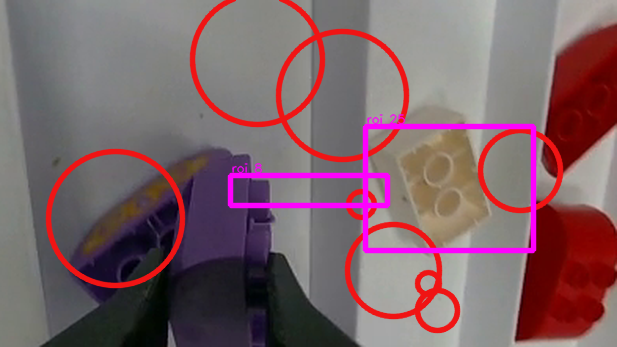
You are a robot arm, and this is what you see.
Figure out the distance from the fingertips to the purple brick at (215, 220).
Approximately 11 millimeters
